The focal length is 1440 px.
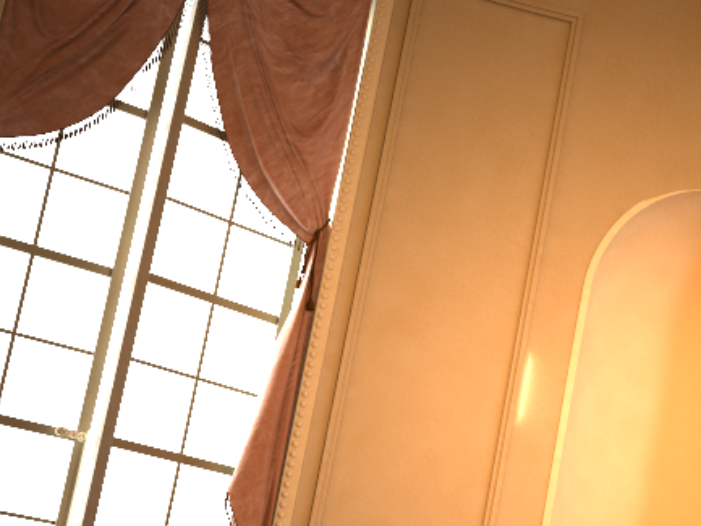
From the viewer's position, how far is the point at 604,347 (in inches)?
234

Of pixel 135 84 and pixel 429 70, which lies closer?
pixel 135 84

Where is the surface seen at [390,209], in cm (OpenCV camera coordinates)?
(16, -21, 576)

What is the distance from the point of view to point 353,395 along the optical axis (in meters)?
5.57

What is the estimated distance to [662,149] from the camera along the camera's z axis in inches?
231

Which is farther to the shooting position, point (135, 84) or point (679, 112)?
point (679, 112)

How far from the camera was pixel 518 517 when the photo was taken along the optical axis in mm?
5502

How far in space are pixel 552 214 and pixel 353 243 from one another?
813 mm

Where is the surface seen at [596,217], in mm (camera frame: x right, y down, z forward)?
(988, -192, 5812)

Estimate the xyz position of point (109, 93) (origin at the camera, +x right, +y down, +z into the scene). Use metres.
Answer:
(-0.84, -0.59, 5.48)

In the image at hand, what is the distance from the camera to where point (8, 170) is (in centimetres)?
549

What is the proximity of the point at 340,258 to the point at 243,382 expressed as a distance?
61 cm

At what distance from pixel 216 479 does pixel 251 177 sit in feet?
3.79

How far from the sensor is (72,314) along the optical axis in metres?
5.50

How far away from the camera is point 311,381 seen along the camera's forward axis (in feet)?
18.2

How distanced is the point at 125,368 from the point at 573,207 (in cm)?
186

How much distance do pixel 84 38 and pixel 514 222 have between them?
1717mm

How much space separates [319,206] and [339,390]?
2.37ft

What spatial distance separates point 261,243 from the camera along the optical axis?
5.82 metres

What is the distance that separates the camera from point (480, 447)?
18.3 ft
